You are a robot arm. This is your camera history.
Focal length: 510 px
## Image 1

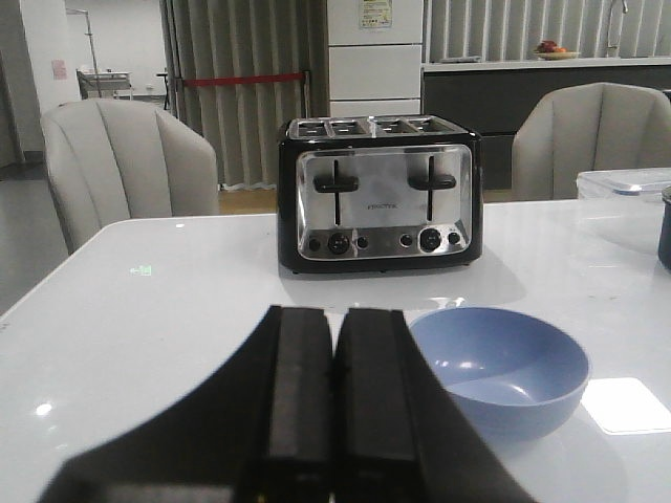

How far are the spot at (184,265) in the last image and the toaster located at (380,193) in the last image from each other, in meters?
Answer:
0.291
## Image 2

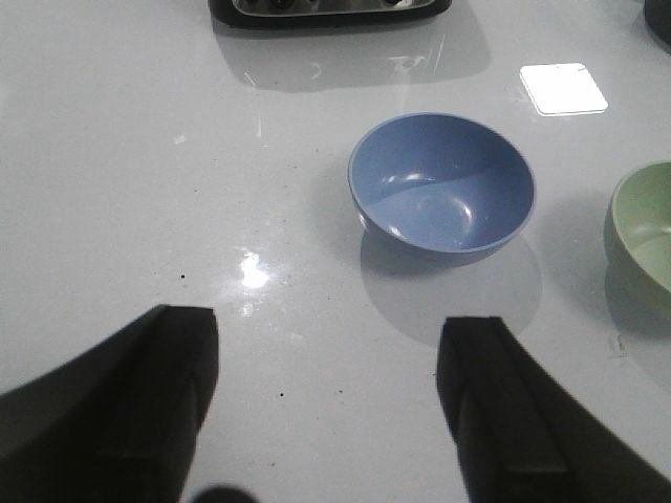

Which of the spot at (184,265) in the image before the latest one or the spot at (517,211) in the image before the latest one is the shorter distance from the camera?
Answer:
spot at (184,265) in the image before the latest one
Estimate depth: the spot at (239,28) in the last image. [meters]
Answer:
0.553
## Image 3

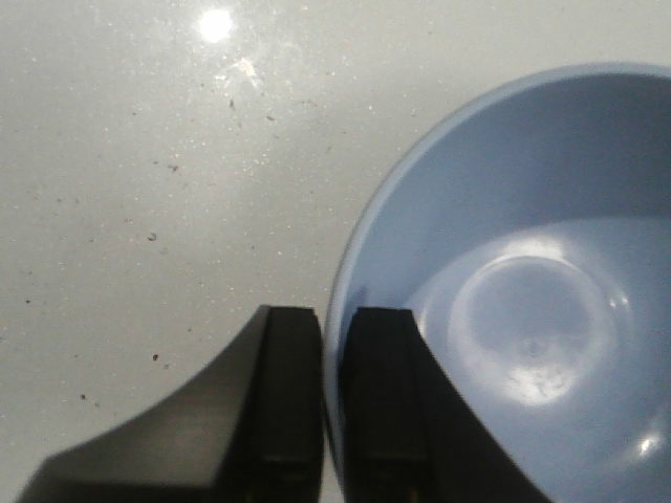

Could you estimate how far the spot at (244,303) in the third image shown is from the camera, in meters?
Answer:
0.161
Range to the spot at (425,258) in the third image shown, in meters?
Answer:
0.151
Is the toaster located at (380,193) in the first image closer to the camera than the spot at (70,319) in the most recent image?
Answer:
No
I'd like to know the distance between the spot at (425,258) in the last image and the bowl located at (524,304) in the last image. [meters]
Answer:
0.037
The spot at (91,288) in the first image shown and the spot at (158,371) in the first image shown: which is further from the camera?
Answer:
spot at (91,288) in the first image shown
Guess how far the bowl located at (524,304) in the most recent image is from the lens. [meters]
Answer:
0.161
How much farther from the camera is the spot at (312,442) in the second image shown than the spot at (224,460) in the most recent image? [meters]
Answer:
0.250
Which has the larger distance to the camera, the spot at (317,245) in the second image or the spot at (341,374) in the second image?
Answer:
spot at (317,245) in the second image
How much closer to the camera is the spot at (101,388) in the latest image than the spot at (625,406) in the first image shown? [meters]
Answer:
0.245
